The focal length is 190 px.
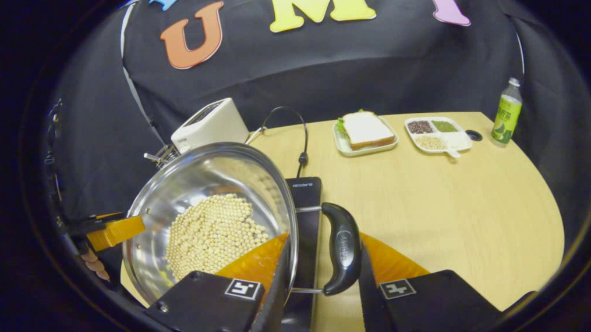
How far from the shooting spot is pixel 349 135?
1.380ft

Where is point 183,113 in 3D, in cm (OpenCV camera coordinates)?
(-50.6, -25.7, 68.8)

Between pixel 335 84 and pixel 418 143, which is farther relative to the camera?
pixel 335 84

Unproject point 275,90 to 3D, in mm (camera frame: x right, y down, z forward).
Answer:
(-81, -308, 630)

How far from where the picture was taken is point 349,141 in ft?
1.372

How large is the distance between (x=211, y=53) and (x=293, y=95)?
1.267 feet

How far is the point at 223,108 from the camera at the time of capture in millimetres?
471

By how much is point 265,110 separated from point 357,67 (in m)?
0.388

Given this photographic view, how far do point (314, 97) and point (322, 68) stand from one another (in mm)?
126

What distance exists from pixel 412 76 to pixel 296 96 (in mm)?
432

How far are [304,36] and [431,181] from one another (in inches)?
23.90

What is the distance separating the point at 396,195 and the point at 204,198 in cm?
32.0

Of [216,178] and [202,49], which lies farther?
[202,49]

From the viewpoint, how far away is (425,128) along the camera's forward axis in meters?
0.395

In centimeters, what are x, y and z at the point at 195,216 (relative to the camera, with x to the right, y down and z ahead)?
(-15.1, 8.4, 24.1)

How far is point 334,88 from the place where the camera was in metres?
0.591

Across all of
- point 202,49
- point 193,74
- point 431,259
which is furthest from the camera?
point 193,74

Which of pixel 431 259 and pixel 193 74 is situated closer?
pixel 431 259

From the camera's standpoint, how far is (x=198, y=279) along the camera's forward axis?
0.217 feet

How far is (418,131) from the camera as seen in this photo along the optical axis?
1.290 ft

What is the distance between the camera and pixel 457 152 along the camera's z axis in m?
0.291

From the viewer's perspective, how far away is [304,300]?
152 millimetres

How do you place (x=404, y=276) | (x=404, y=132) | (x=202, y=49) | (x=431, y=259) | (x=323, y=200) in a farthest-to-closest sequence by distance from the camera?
(x=202, y=49)
(x=404, y=132)
(x=323, y=200)
(x=431, y=259)
(x=404, y=276)
